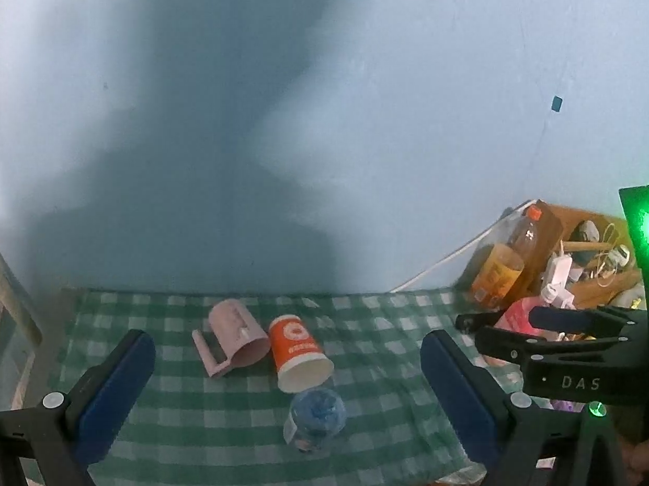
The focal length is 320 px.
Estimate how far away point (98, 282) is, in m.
0.543
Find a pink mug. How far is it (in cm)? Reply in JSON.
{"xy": [242, 339], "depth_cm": 44.7}
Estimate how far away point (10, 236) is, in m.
0.448
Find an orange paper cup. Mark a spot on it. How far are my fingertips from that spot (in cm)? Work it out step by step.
Where the fingertips would meet: pixel (285, 320), depth ≈ 13.1 cm
Orange paper cup: pixel (304, 368), depth ≈ 42.7 cm
Forward = object depth − fingertip depth = 42.7 − 13.1 = 29.6 cm
Right of the fingertips ≈ 2.6 cm
Down from the fingertips ≈ 15.1 cm
Straight-line distance = √(forward² + right² + down²) = √(29.6² + 2.6² + 15.1²) = 33.3 cm
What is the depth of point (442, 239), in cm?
57.5
